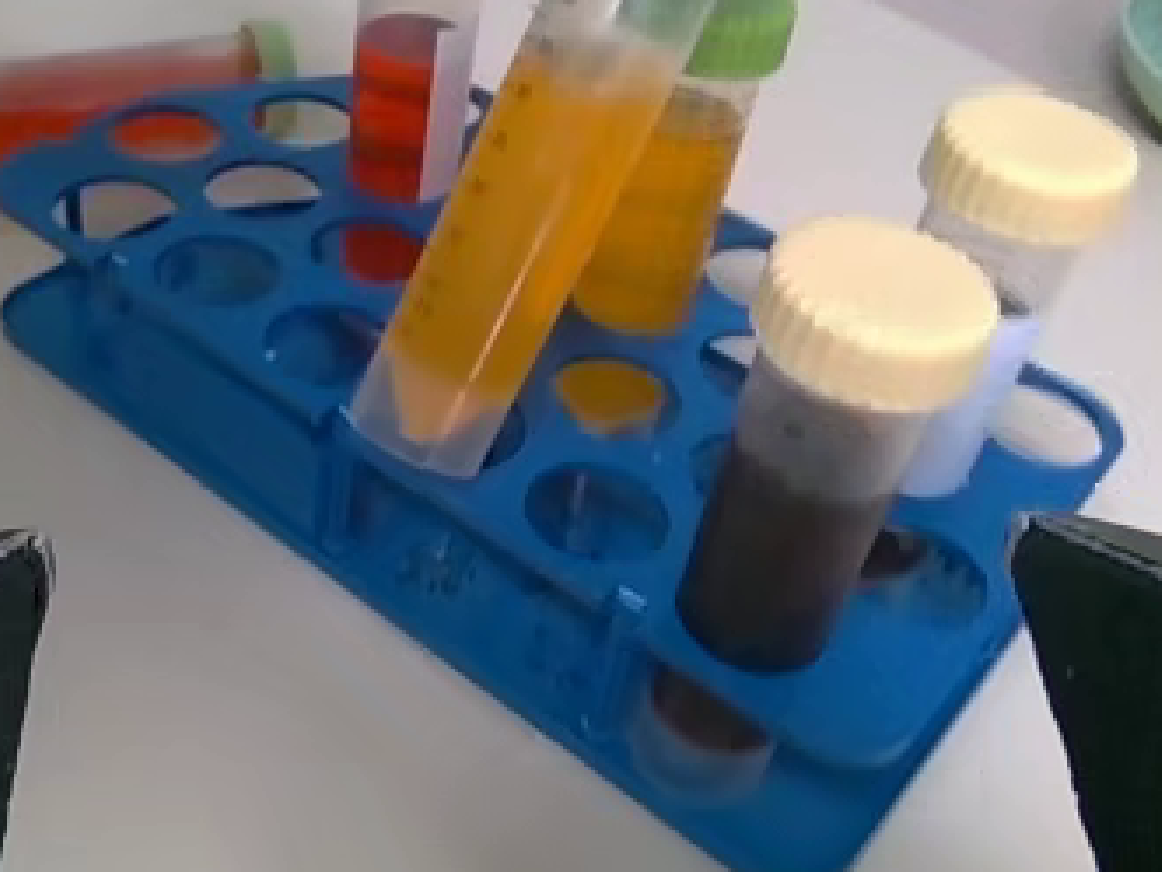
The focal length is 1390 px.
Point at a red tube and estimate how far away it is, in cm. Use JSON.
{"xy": [407, 40], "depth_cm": 30.8}
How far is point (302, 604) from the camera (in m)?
0.297
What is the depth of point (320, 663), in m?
0.285
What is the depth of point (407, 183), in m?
0.332
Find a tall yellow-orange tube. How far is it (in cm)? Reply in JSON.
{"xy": [537, 169], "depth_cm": 24.2}
